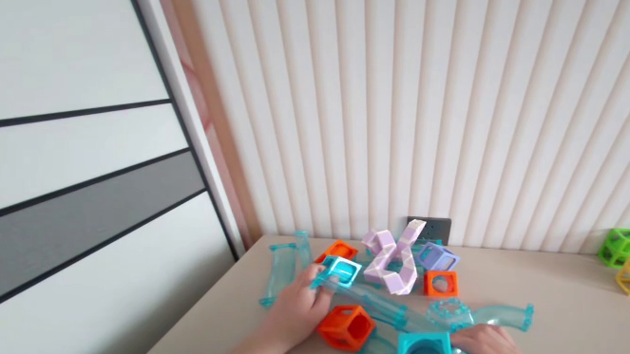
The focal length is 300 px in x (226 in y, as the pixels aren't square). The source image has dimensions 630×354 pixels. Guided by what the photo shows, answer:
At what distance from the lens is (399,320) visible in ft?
1.239

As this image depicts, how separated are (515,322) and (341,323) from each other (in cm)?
25.5

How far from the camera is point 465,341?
0.253 m

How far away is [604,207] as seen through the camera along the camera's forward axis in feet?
1.345

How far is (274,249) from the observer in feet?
2.012

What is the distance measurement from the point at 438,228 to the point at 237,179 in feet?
1.369

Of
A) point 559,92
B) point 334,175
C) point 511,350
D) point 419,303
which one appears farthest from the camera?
point 334,175

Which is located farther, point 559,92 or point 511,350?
point 559,92

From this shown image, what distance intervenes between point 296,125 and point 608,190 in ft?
1.851

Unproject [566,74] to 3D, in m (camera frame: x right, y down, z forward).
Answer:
(0.339, -0.192, 0.327)

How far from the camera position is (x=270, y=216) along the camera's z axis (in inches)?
27.13

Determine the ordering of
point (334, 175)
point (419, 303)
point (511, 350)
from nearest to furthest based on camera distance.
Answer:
point (511, 350), point (419, 303), point (334, 175)

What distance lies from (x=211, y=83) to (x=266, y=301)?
45.5cm

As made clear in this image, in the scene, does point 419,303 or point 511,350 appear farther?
point 419,303

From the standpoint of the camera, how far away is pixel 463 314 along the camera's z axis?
37.3 cm

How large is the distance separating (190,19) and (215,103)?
5.88 inches

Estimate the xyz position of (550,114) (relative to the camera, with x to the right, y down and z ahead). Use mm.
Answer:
(347, -127, 364)

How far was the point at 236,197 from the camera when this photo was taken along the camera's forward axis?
0.684 metres

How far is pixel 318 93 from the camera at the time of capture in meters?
0.478

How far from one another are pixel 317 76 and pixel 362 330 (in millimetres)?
470

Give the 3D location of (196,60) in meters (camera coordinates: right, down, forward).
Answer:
(-0.166, -0.230, 0.516)

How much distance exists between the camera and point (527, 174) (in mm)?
430
